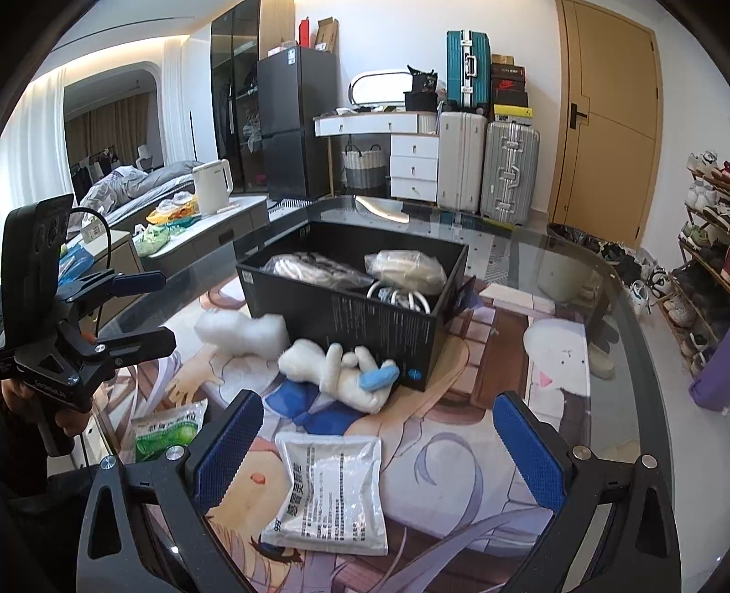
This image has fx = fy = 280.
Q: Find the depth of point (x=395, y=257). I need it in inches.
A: 8.2 in
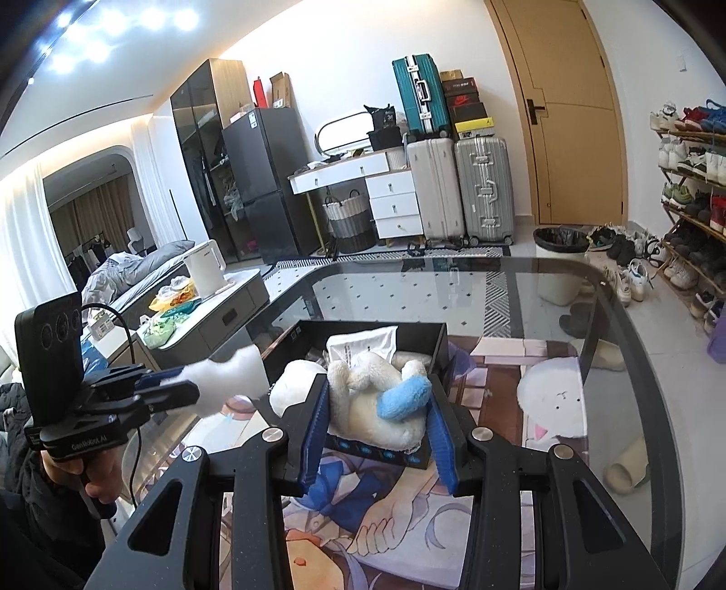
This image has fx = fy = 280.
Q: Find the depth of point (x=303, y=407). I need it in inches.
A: 3.8 in
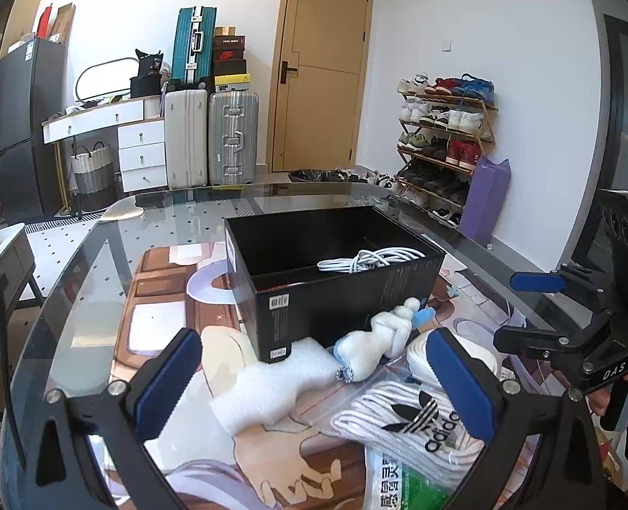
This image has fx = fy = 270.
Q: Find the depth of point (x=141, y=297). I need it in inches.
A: 9.3 in
